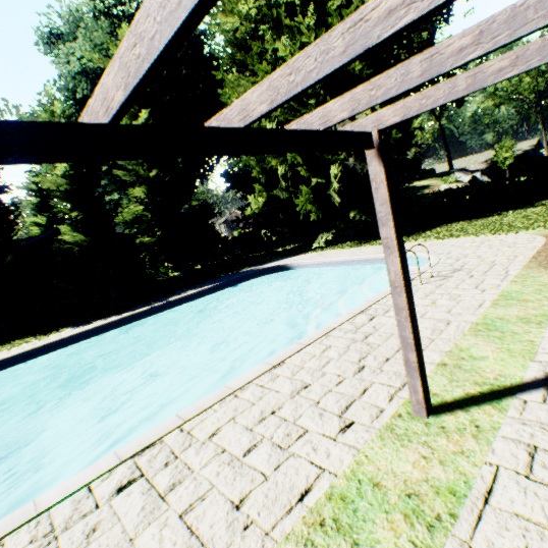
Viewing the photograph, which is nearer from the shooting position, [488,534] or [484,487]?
[488,534]

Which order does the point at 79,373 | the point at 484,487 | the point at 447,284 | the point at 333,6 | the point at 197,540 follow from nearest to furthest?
the point at 484,487 < the point at 197,540 < the point at 447,284 < the point at 79,373 < the point at 333,6

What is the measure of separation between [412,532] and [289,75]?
3154 mm

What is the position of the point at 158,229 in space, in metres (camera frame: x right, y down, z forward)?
(-8.37, -3.23, 24.13)

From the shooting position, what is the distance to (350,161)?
18630mm

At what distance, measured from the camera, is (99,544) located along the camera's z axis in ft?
9.82

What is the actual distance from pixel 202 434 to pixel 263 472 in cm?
121

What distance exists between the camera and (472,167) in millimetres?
65007

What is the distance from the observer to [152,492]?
3450 millimetres

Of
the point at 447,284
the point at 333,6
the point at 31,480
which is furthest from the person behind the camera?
the point at 333,6

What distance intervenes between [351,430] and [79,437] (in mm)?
9897

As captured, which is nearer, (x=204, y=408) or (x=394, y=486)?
(x=394, y=486)

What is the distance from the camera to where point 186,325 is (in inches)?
604

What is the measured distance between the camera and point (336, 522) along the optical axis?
261 cm

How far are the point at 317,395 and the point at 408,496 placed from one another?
1866 mm

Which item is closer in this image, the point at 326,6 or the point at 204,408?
the point at 204,408

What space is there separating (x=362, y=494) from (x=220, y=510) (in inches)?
50.4

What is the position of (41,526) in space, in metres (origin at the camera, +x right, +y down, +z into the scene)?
(-2.31, 2.51, 3.39)

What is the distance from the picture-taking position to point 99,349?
513 inches

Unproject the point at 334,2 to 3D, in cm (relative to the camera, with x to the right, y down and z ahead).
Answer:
(329, -1462, 1724)

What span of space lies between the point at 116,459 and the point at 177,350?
11.3 meters

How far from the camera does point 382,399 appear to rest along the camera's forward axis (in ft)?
13.1

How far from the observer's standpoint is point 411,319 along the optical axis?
331 cm
